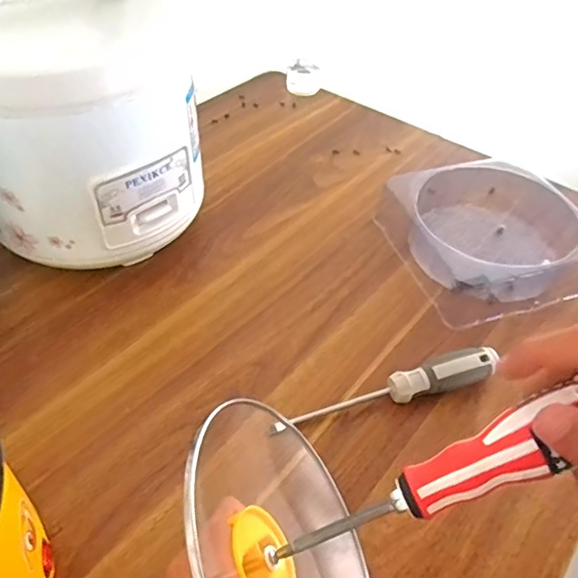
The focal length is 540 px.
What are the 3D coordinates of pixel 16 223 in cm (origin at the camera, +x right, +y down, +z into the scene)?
(-22.5, -5.4, 44.7)

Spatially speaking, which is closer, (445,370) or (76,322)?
(445,370)

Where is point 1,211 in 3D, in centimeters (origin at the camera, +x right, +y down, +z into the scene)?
(-23.5, -6.3, 44.2)

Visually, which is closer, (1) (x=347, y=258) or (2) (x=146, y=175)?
(2) (x=146, y=175)

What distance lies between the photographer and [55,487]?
36.2 cm

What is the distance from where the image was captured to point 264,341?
17.77 inches

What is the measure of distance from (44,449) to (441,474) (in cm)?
27.5

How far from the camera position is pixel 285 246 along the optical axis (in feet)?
1.782

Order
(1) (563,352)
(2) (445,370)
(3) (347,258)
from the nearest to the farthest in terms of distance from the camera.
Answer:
(1) (563,352), (2) (445,370), (3) (347,258)

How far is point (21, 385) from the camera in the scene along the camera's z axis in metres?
0.414

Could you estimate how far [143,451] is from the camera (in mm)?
387

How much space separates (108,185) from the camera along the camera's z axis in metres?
0.427

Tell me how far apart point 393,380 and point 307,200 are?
25.7cm

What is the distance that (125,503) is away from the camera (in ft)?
1.182

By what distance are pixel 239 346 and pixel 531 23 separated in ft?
5.163

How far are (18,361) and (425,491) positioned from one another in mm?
332

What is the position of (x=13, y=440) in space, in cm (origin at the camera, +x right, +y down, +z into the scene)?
(-19.4, 10.7, 38.1)

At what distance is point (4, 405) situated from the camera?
40.0cm

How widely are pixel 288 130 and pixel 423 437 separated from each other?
44.5cm

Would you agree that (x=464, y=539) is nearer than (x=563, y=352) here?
No

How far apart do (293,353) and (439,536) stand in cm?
17.2

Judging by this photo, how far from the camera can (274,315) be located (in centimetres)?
47.3

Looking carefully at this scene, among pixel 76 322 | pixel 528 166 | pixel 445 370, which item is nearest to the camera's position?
pixel 445 370
